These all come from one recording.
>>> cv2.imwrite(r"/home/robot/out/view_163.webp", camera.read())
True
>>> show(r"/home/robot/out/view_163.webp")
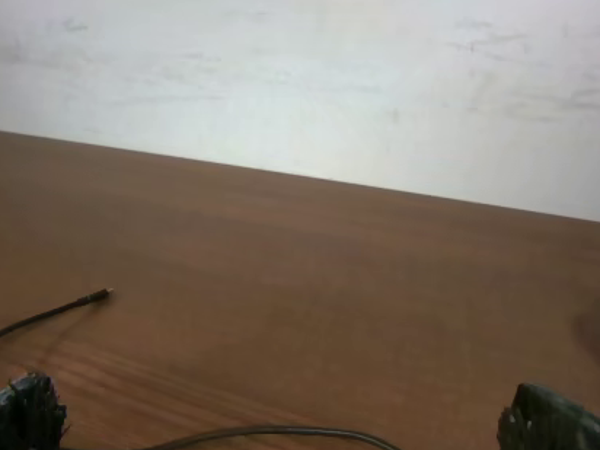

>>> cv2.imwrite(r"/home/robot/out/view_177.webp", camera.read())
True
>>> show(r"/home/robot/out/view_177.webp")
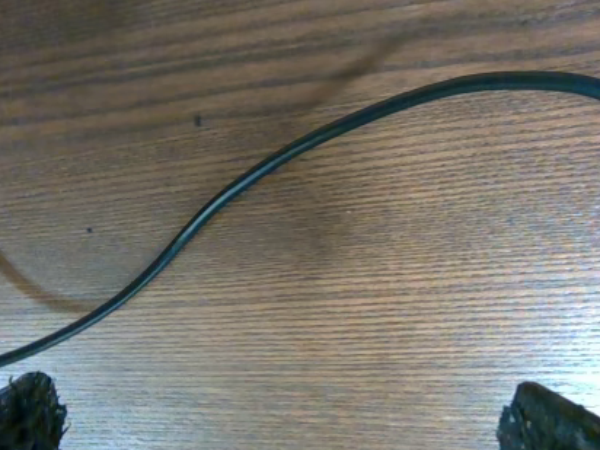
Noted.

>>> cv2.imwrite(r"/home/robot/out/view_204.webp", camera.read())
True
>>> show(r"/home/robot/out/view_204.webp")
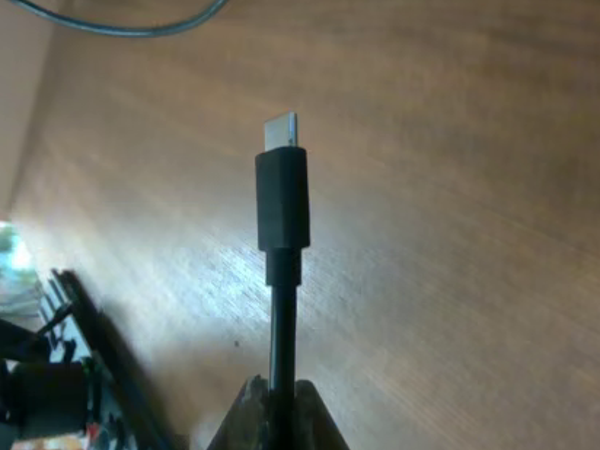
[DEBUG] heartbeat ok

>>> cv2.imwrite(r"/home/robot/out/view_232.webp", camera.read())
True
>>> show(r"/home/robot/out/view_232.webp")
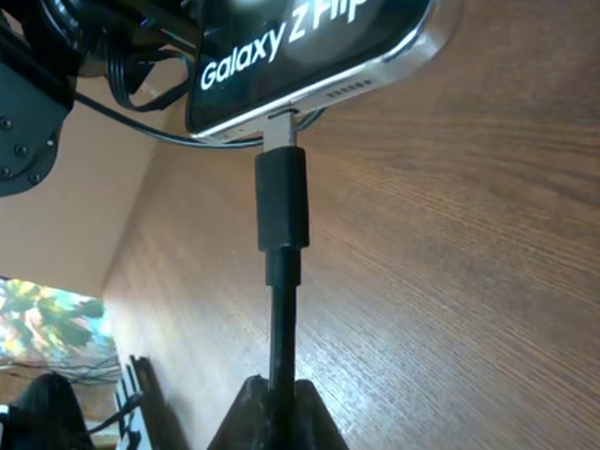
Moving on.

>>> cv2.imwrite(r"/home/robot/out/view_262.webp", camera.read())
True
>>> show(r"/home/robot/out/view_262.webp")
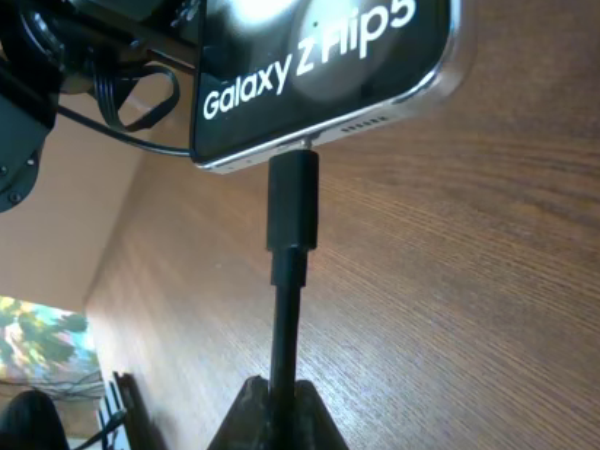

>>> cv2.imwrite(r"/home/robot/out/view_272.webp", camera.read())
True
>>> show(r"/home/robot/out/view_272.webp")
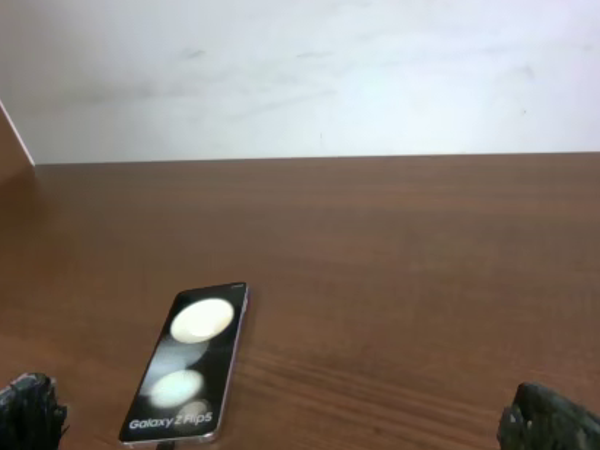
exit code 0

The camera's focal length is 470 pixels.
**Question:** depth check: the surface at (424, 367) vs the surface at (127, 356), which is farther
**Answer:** The surface at (127, 356).

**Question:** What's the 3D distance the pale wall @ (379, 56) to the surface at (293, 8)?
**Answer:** 12.8 cm.

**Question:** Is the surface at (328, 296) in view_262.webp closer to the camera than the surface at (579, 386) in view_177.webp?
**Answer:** No.

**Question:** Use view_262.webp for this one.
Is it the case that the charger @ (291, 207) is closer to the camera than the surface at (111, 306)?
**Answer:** Yes.

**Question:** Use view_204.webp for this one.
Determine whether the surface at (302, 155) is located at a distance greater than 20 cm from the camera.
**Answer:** No.

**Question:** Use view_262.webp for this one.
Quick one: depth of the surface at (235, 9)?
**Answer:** 11.1 cm.

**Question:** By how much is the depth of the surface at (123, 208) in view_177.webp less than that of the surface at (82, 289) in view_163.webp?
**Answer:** 22.2 cm.

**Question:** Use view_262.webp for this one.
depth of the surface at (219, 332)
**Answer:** 43.8 cm.

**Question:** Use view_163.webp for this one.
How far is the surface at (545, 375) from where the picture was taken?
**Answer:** 34.4 cm.

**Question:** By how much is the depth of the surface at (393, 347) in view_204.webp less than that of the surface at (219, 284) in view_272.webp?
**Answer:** 21.2 cm.

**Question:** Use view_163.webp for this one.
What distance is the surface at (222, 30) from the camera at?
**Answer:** 59.9 cm.

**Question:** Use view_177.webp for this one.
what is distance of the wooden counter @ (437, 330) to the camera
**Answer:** 16.4 cm.

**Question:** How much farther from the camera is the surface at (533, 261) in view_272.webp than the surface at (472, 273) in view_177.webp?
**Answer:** 23.6 cm.

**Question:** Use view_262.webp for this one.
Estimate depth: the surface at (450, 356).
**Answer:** 24.0 cm.

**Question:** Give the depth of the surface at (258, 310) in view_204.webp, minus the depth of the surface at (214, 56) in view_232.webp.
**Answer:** 19.8 cm.

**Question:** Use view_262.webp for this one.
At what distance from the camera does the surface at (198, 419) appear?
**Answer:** 42.0 cm.

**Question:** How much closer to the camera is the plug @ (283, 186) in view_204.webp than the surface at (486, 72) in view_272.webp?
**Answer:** 45.9 cm.

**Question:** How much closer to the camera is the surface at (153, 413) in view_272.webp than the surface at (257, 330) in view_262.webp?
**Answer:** 6.5 cm.

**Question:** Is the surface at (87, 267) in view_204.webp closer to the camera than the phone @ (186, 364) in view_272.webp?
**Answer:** No.

